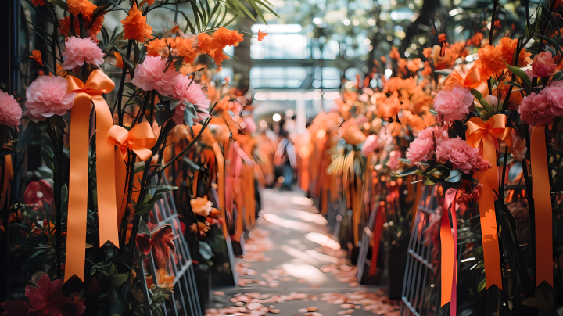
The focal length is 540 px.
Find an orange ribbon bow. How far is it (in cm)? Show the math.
Position in the image: (82, 170)
Edges: (82, 279), (93, 71)
Span in the image = √((93 - 82)² + (279 - 71)²) = 208 px
True span ≈ 45.4 cm
Depth = focal length × true span / span in the image = 540 × 45.4 / 208 = 117.9 cm
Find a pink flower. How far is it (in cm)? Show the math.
Position in the image: (48, 97)
Edges: (26, 103), (75, 92)
Span in the image = √((75 - 26)² + (103 - 92)²) = 50 px
True span ≈ 10.5 cm
Depth = focal length × true span / span in the image = 540 × 10.5 / 50 = 113.4 cm
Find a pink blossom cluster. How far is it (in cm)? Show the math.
Position in the image: (446, 151)
Edges: (411, 142), (491, 165)
Span in the image = √((491 - 411)² + (165 - 142)²) = 83 px
True span ≈ 19.4 cm
Depth = focal length × true span / span in the image = 540 × 19.4 / 83 = 126.2 cm
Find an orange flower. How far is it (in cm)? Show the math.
Position in the image: (77, 26)
Edges: (59, 23), (101, 27)
Span in the image = √((101 - 59)² + (27 - 23)²) = 42 px
True span ≈ 9.8 cm
Depth = focal length × true span / span in the image = 540 × 9.8 / 42 = 126.0 cm
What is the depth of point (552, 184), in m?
1.333
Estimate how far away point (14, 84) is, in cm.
167.9
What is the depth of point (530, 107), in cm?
124.2
